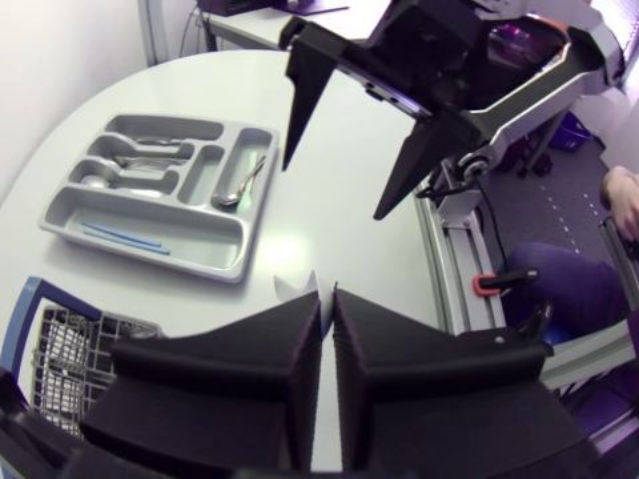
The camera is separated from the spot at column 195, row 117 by 48 cm.
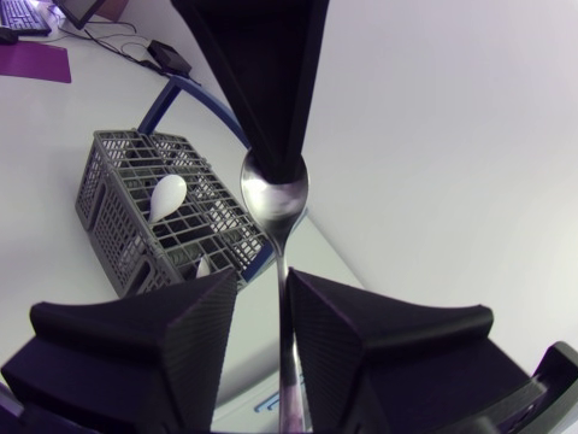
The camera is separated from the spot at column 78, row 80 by 45 cm.
